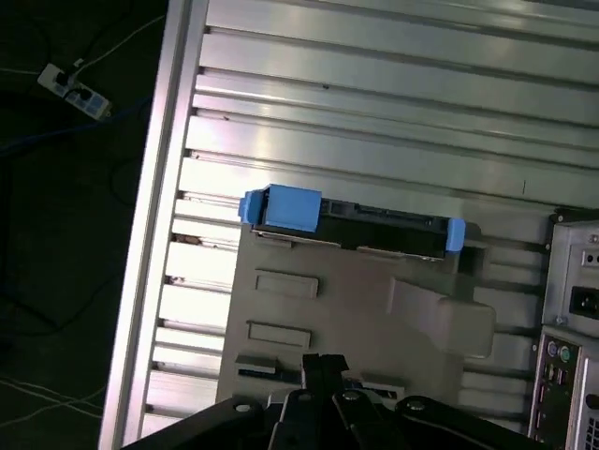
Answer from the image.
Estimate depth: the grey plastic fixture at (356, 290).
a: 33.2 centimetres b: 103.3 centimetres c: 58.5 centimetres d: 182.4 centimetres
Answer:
a
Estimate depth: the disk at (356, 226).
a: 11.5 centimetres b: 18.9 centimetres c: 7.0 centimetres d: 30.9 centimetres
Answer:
b
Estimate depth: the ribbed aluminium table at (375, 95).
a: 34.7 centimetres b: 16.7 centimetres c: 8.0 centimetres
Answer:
a
